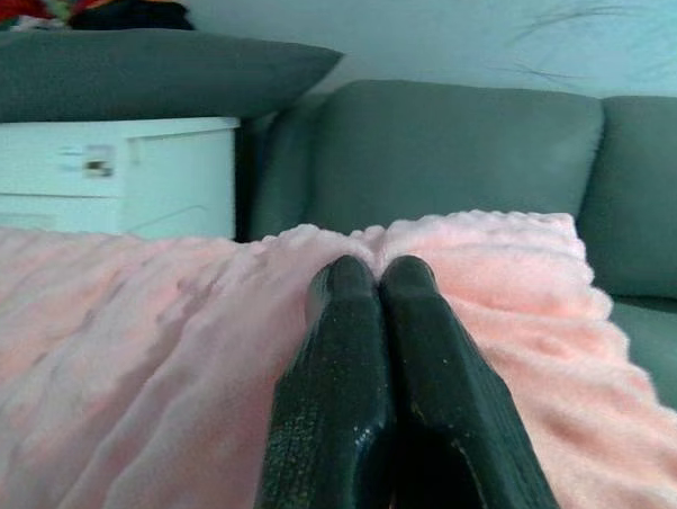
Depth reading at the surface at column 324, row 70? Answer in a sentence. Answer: In camera coordinates, the surface at column 324, row 70 has a depth of 0.892m.
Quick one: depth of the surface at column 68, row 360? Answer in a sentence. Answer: In this image, the depth of the surface at column 68, row 360 is roughly 0.159m.
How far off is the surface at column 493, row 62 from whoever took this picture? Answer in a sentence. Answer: The estimated depth of the surface at column 493, row 62 from the camera is 0.968m.
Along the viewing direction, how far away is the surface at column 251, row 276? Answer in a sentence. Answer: The picture puts the surface at column 251, row 276 at a depth of 0.151m.
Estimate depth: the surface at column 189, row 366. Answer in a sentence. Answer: The camera depth at the surface at column 189, row 366 is 0.116m.
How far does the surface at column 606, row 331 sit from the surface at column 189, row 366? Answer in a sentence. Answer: Measured point to point, the surface at column 189, row 366 and the surface at column 606, row 331 are 0.107m apart.
